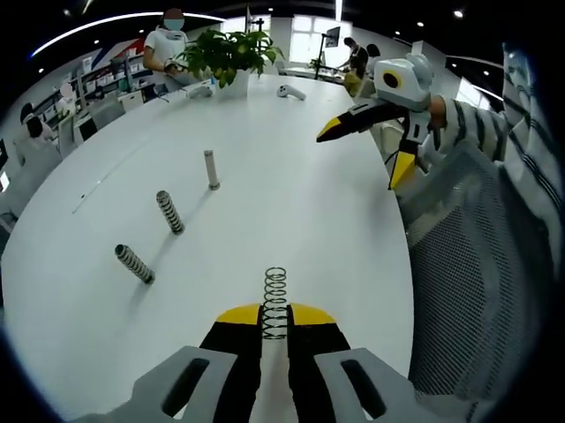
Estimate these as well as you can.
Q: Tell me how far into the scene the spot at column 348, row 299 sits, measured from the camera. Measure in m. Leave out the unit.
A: 0.162
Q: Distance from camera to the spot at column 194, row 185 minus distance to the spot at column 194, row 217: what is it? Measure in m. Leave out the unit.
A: 0.040
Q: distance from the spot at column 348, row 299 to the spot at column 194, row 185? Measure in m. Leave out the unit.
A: 0.250
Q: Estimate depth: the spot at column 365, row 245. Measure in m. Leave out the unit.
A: 0.205
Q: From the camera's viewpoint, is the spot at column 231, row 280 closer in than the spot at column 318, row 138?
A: yes
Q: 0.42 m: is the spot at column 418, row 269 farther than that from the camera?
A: no
